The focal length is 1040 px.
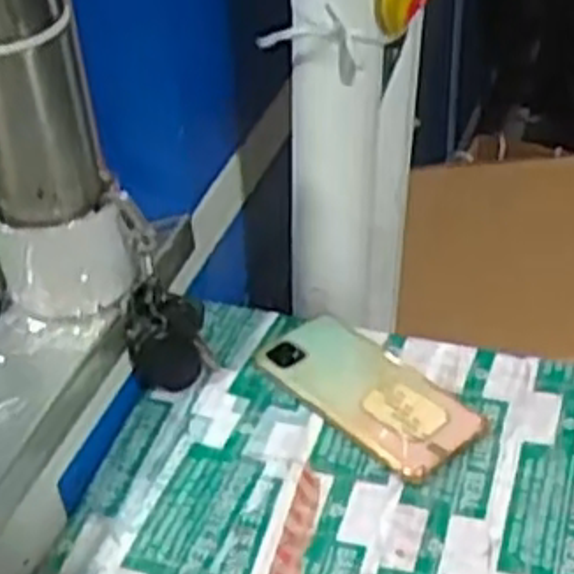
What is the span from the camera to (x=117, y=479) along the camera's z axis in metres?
0.675

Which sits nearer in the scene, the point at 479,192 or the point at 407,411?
the point at 407,411

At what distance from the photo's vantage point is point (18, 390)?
670 millimetres

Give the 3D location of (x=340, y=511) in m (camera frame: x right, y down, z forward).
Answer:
(0.034, 0.142, 0.649)

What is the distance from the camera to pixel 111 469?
0.683 metres

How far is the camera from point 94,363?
0.702 metres

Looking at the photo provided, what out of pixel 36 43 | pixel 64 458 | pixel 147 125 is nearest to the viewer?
pixel 36 43

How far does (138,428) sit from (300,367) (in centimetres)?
12.3

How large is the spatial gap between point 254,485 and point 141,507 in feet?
0.244

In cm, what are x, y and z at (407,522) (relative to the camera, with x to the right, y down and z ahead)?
(7.5, 14.6, 63.7)

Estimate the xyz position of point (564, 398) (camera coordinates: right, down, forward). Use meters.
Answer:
(0.188, 0.076, 0.700)

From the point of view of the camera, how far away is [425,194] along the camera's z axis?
52.42 inches

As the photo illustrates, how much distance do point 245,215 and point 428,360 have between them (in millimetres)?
217

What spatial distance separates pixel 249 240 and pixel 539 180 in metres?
0.566

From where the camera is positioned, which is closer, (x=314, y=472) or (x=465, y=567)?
(x=465, y=567)

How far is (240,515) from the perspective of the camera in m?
0.648

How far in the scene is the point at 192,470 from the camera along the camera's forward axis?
677 millimetres

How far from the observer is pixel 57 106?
63.1 cm

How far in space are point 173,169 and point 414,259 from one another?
65.8cm

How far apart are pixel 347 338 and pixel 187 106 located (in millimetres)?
214

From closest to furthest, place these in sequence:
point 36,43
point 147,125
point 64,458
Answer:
point 36,43 → point 64,458 → point 147,125

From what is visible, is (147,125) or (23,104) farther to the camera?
(147,125)

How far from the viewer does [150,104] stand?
0.801 metres
